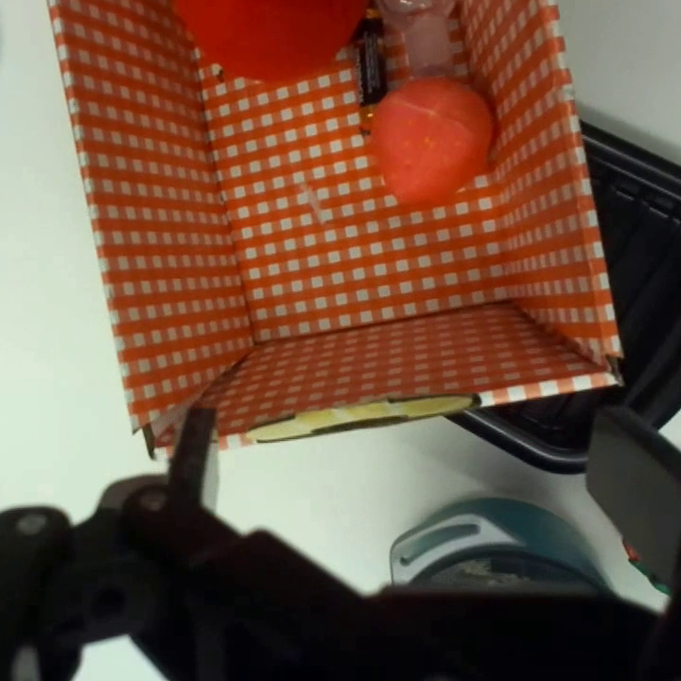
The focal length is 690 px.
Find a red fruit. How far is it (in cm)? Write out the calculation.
Pixel: (435, 124)
Edge pixels: (380, 165), (490, 110)
Apparent span = √((490 − 380)² + (165 − 110)²) = 123 px
Actual span ≈ 4.8 cm
Distance from the camera = focal length × actual span / apparent span = 690 × 4.8 / 123 = 26.9 cm
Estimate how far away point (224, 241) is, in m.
0.349
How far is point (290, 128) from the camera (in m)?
0.344
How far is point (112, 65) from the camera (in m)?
0.296
